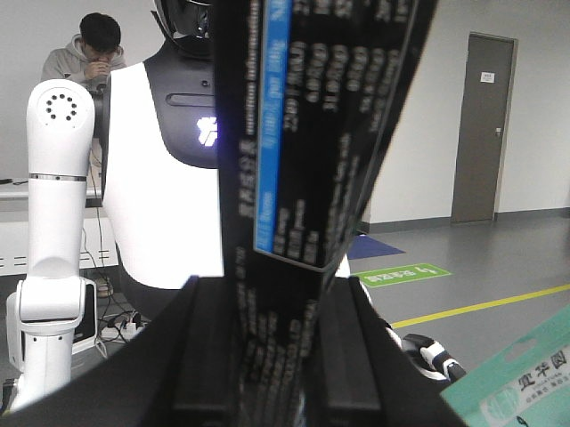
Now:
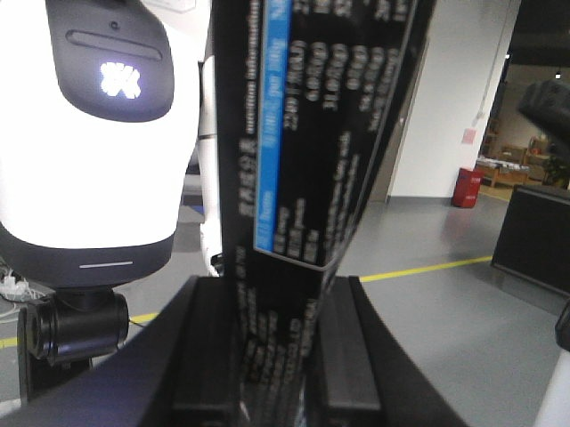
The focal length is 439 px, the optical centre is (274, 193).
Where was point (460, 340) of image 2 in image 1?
out of view
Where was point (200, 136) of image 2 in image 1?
hidden
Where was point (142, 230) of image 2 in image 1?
hidden
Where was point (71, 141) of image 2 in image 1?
[177, 191]
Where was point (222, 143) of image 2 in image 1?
on the gripper
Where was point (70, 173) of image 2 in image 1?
[178, 220]
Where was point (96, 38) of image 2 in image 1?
[191, 97]
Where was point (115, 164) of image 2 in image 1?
[215, 207]
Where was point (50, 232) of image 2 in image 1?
[165, 274]
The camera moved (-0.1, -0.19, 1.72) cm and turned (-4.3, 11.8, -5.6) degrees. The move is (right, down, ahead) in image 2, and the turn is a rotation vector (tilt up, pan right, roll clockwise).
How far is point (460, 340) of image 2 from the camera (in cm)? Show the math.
Same point in image 1: out of view, so can't triangulate
Depth by eye ~ 242.0 cm
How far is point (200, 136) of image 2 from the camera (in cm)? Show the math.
Same point in image 1: hidden, so can't triangulate
Depth by eye ~ 81.4 cm
